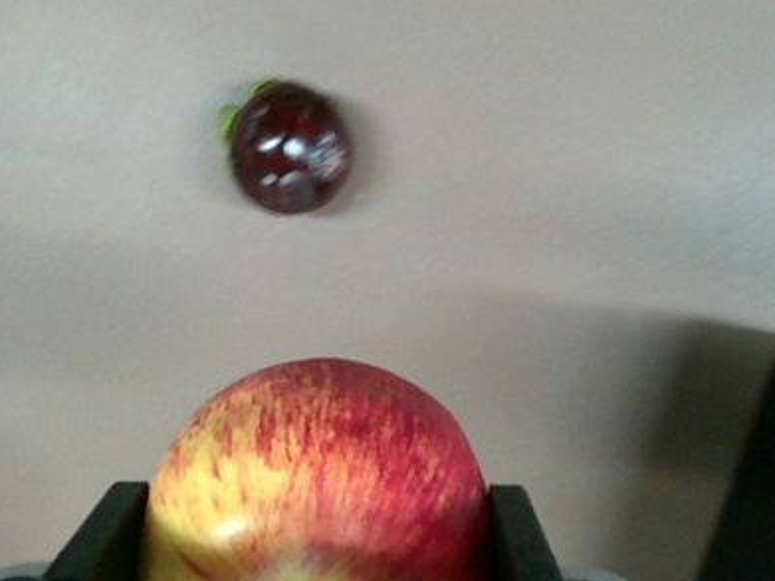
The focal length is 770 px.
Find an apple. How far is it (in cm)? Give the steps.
Pixel: (312, 574)
Endpoints: (145, 538), (486, 538)
Apparent size = 486 - 145 = 341 px
True size ≈ 6.2 cm
Depth = focal length * true size / apparent size = 770 * 6.2 / 341 = 14.0 cm
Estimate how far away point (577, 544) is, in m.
0.406
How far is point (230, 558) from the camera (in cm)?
12.9
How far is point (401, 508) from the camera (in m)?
0.132
